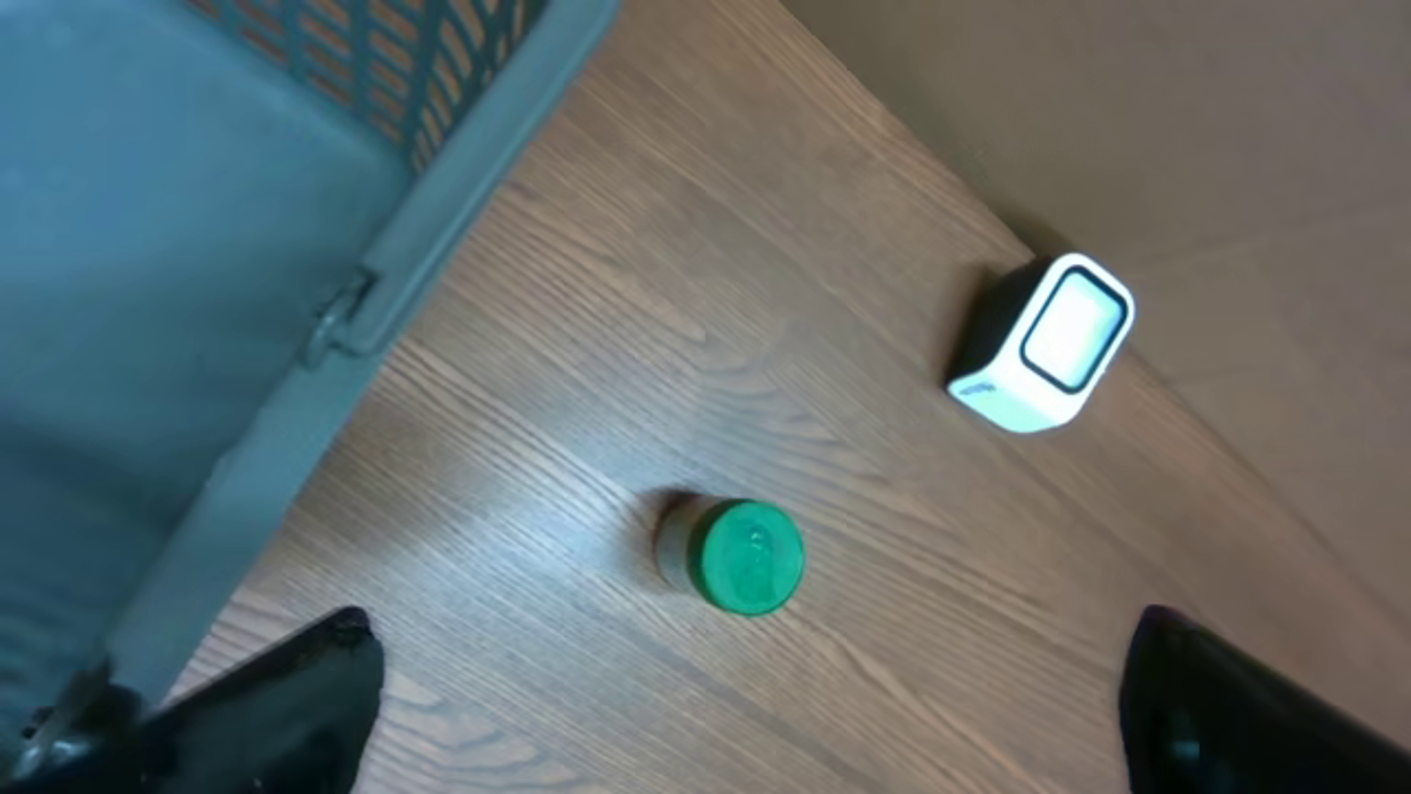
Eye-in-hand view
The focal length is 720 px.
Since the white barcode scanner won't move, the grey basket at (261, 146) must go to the right in the image to meet it.
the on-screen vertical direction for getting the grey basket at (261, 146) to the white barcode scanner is down
